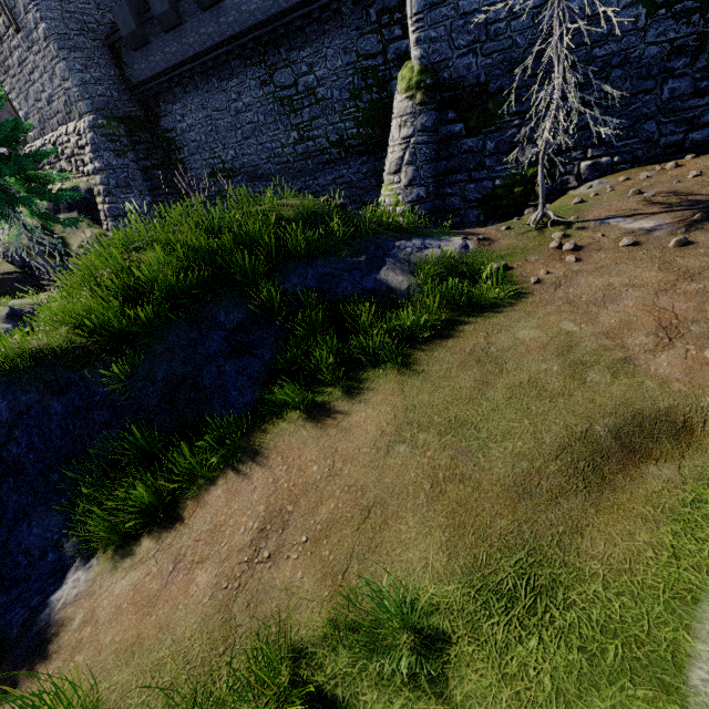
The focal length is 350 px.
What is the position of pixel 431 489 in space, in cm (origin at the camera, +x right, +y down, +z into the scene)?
(101, 176, 464)

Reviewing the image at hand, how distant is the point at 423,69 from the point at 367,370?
11.9 m

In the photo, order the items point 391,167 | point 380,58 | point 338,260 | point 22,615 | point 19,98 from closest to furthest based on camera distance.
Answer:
point 22,615 < point 338,260 < point 391,167 < point 380,58 < point 19,98

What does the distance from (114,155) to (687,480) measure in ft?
94.4

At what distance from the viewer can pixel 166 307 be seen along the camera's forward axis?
7156 mm

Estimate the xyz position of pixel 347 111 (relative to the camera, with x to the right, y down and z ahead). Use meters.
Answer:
(-0.36, -12.23, 17.83)

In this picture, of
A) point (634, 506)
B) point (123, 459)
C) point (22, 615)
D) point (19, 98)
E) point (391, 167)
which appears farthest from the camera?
point (19, 98)

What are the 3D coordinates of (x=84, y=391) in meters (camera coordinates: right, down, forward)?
(-5.06, 0.70, 6.65)

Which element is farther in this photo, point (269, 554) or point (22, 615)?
point (22, 615)

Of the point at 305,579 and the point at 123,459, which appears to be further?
the point at 123,459

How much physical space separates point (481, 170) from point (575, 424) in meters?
11.4

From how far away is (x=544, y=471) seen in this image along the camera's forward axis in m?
4.39

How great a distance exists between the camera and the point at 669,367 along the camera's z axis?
5051mm

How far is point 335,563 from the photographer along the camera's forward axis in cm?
437

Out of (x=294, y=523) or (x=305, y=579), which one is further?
(x=294, y=523)

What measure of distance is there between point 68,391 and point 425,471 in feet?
21.7

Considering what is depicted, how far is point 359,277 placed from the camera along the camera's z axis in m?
8.44

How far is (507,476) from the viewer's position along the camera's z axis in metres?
4.46

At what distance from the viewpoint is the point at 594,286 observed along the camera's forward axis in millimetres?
7121

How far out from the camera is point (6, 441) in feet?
20.5

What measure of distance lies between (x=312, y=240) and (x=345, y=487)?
627cm

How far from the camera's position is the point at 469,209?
13500mm

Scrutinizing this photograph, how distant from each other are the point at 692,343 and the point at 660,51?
11.2 m
